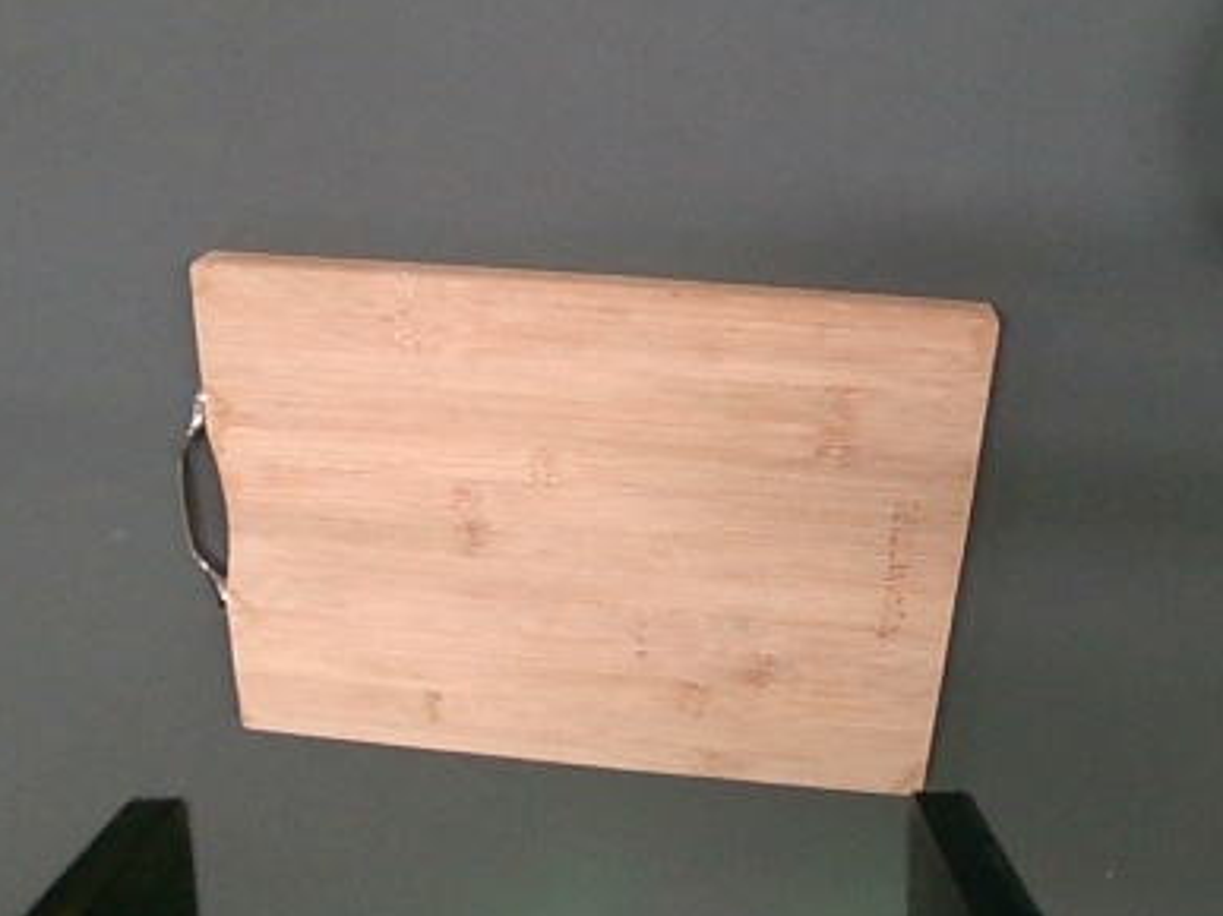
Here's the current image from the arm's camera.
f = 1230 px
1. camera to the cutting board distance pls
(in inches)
21.0
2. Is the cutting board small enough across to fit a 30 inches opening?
Yes
